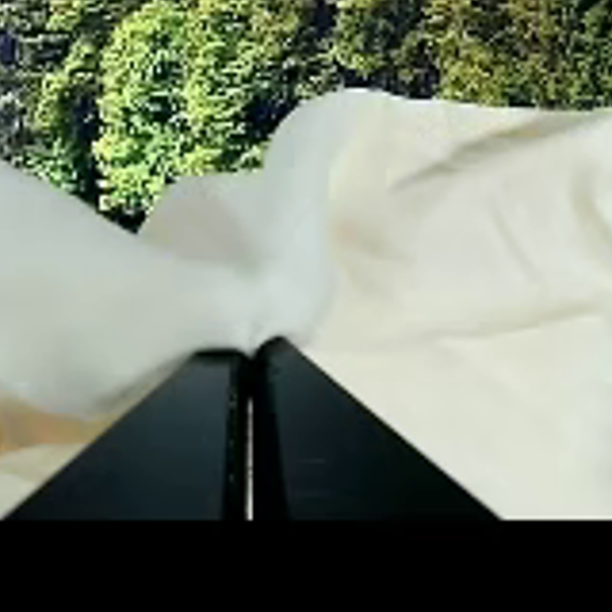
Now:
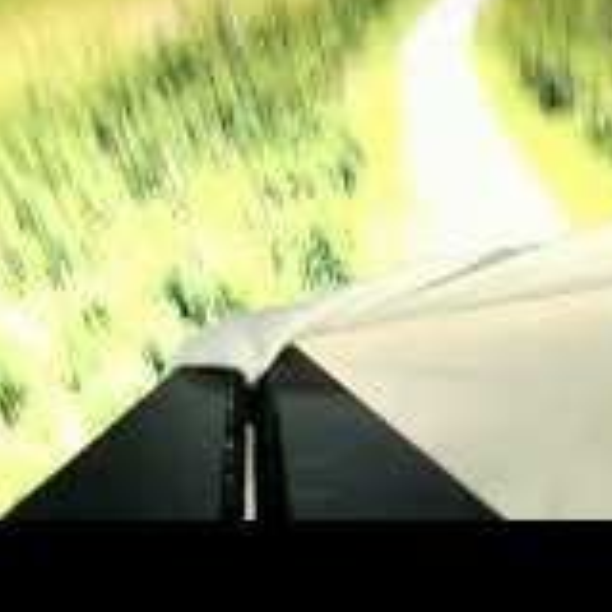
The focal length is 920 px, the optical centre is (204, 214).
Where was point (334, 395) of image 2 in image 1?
on the gripper
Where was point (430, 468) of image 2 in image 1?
on the gripper
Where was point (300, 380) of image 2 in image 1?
on the gripper
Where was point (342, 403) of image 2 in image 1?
on the gripper
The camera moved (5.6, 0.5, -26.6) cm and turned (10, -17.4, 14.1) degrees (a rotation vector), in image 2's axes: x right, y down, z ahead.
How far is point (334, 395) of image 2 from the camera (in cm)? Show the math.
In image 1: it moves with the camera, so can't triangulate
Estimated depth ≈ 13.6 cm
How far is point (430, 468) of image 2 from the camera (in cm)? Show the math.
In image 1: it moves with the camera, so can't triangulate
Estimated depth ≈ 11.5 cm
